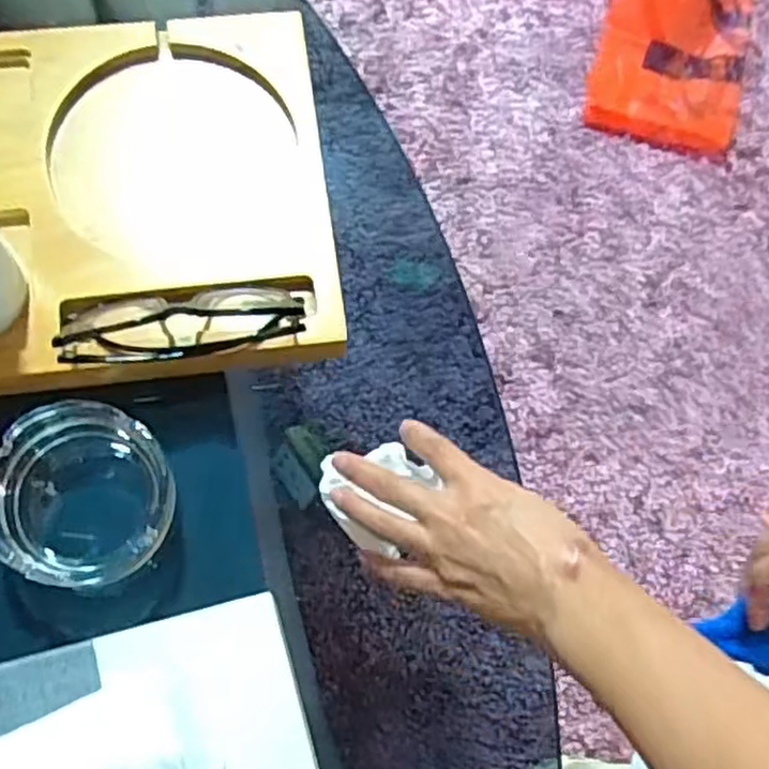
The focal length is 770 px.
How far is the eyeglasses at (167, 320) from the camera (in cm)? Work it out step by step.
Opposite edges: (52, 339), (313, 312)
Physical span ~ 15.4 cm
Apparent span = sqrt((313 - 52)**2 + (339 - 312)**2) = 262 px
Depth = focal length * physical span / apparent span = 770 * 15.4 / 262 = 45.3 cm
